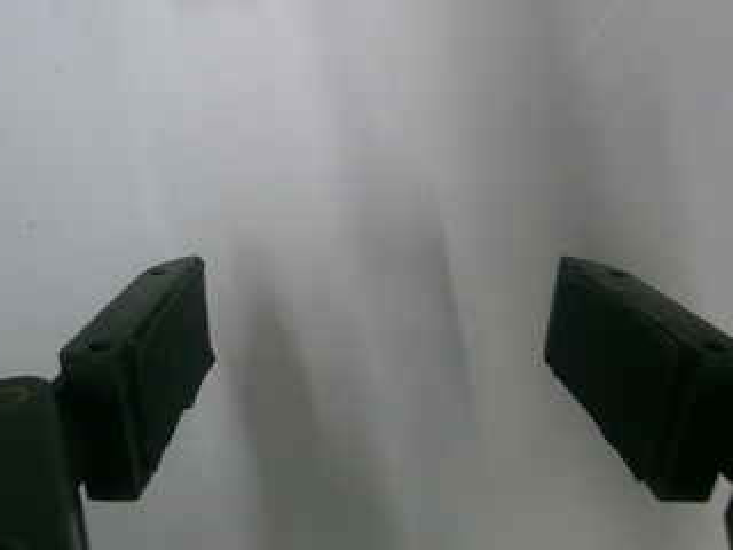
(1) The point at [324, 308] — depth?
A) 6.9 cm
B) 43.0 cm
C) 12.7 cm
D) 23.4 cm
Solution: C
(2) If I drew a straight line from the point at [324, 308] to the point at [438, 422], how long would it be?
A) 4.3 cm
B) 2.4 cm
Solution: A
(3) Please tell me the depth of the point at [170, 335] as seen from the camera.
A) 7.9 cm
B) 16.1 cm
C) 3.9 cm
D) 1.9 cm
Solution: A
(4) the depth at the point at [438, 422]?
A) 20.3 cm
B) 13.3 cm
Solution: B
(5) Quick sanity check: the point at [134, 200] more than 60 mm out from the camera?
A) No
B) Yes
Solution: B
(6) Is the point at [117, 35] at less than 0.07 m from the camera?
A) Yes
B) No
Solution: B
